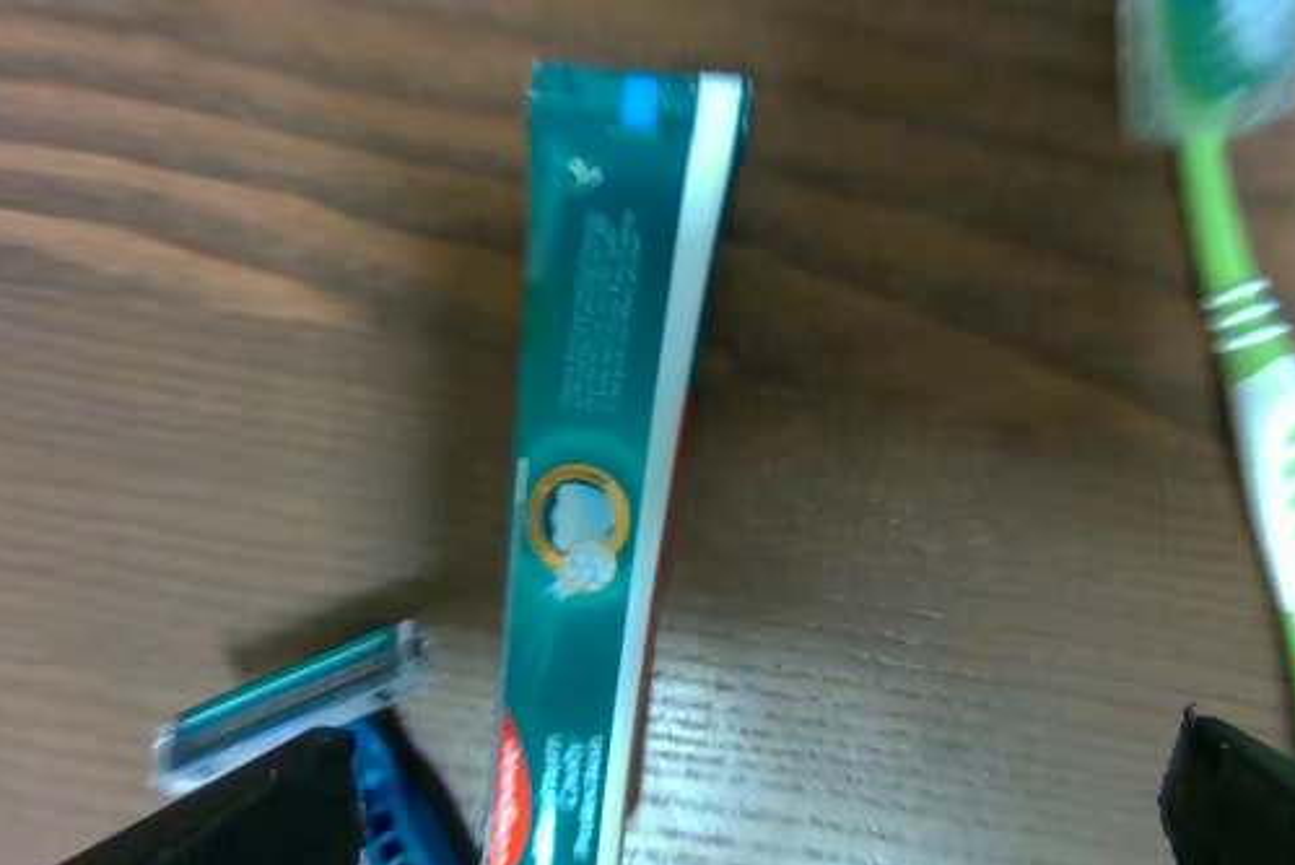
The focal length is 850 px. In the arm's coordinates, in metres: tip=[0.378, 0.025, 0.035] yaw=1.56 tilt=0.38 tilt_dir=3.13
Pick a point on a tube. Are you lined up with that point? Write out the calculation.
Tube: pixel (639, 131)
Where the gripper would land: (740, 644)
Offset right in the picture ≈ -0.015 m
Offset up in the picture ≈ 0.080 m
Picture right, in the arm's axes = (cos(yaw), sin(yaw)) = (cos(1.56), sin(1.56)) = (0.011, 1.000)
Picture up, in the arm's axes = (-sin(yaw), cos(yaw)) = (-1.000, 0.011)
Move = offset right * picture right + offset up * picture up = -0.015 * (0.011, 1.000) + 0.080 * (-1.000, 0.011) = (-0.080, -0.014) m
Target = tip + move = (0.378, 0.025) + (-0.080, -0.014) = (0.298, 0.011) m
Length of the move = sqrt((-0.080)^2 + (-0.014)^2) = 0.081 m
Lined up (within 0.02 m)? 0.081 >= 0.02, so no
